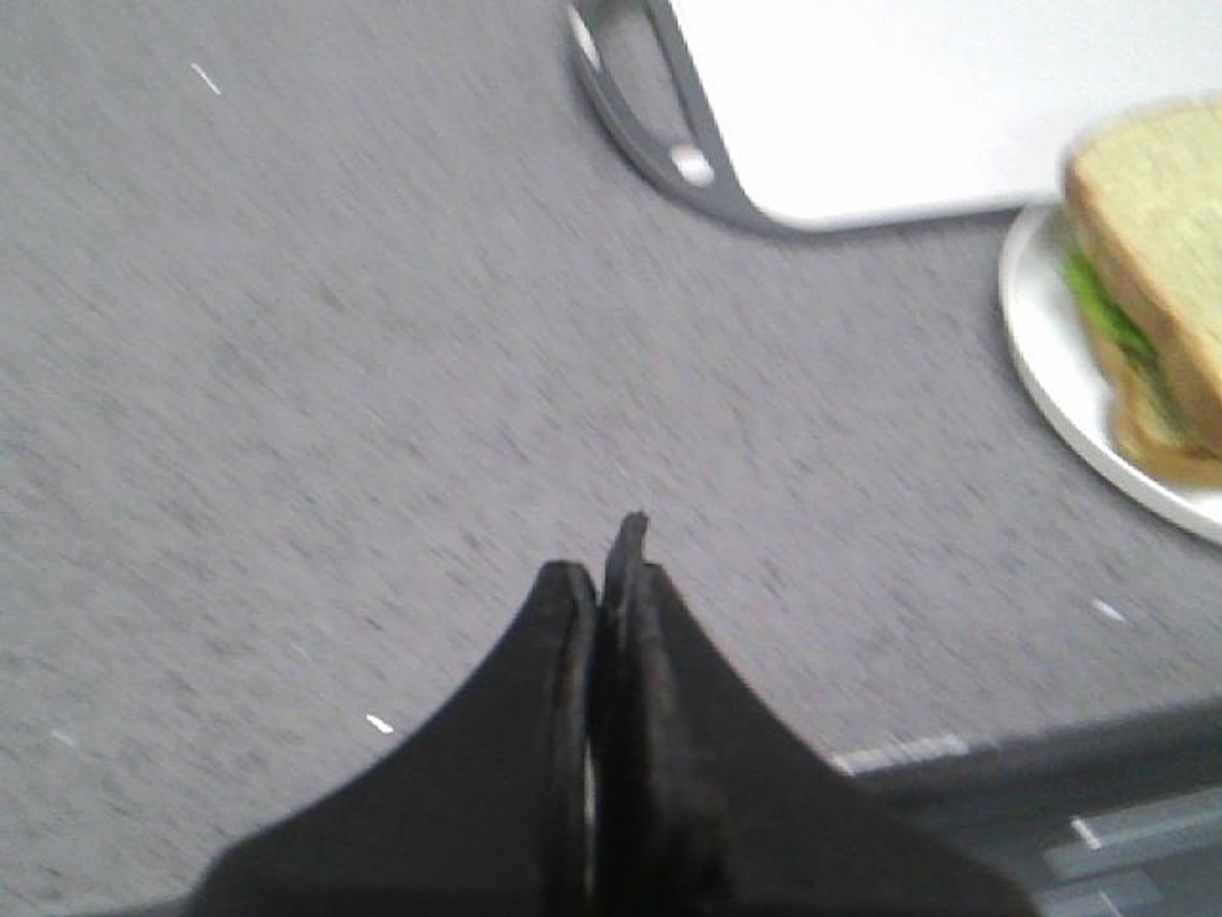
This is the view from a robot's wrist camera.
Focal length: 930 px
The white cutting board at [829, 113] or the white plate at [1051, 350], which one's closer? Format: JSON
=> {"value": "white plate"}
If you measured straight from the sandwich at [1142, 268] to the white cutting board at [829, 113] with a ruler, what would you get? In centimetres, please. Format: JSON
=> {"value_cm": 17.5}
